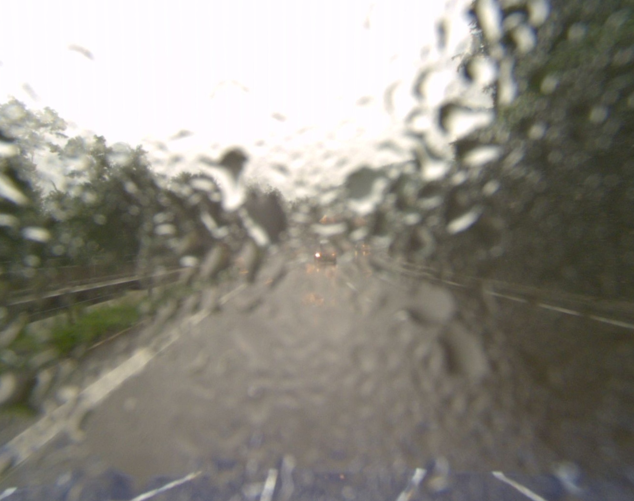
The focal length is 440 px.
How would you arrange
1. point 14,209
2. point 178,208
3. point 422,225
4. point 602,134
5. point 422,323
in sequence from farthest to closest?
point 178,208 > point 422,225 > point 14,209 > point 602,134 > point 422,323

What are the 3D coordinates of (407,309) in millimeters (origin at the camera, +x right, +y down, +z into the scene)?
(2187, 1480, 11311)

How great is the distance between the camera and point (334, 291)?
50.3 feet

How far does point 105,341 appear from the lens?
678 cm

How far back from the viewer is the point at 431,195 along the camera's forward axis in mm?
33167

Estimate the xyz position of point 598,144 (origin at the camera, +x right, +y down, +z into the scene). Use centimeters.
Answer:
(771, -294, 1307)

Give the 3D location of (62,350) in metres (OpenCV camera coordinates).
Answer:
(-3.58, 1.39, 5.73)

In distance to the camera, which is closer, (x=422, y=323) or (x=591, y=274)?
(x=422, y=323)

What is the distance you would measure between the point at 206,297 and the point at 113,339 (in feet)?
21.6

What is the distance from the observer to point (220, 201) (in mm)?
68167

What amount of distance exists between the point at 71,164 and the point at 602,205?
173ft

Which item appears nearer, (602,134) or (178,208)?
(602,134)

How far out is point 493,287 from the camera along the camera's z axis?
15713mm

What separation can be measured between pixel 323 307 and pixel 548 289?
6.94 meters

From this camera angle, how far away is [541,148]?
53.5 ft

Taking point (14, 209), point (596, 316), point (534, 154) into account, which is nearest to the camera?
point (596, 316)

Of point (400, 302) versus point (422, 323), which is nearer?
point (422, 323)

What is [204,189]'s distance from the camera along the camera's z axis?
7389 cm

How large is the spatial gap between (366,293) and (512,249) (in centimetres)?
572

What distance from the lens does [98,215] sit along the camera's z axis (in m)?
30.4

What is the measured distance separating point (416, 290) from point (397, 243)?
105 ft

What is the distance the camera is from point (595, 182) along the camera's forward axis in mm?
12858

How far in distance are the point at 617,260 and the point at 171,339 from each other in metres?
10.4
